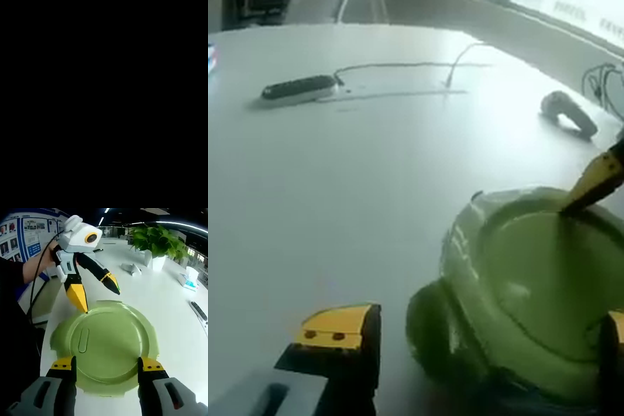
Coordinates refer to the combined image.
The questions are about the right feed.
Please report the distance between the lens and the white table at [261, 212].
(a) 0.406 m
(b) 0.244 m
b
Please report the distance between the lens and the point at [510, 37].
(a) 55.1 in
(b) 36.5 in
a
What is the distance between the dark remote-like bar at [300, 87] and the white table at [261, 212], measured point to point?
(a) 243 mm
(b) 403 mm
a
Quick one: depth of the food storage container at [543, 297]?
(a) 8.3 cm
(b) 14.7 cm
b
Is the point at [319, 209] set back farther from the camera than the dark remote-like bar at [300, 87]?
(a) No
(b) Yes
a
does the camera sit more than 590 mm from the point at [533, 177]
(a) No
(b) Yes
a
